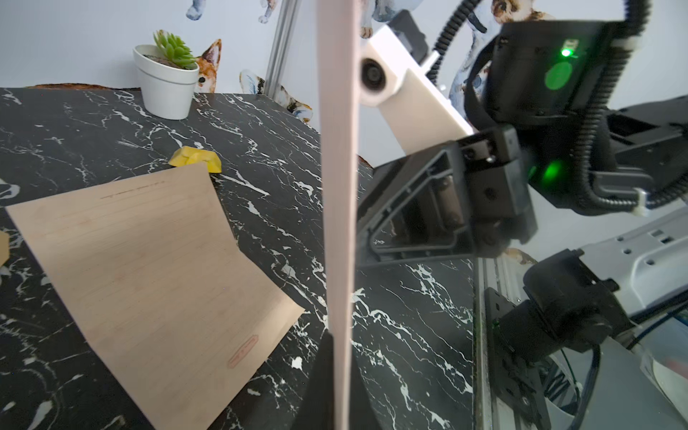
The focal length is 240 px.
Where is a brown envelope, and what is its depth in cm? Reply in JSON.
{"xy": [180, 312], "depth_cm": 21.5}
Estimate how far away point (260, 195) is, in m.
0.38
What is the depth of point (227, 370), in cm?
19.9
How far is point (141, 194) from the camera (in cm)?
21.2
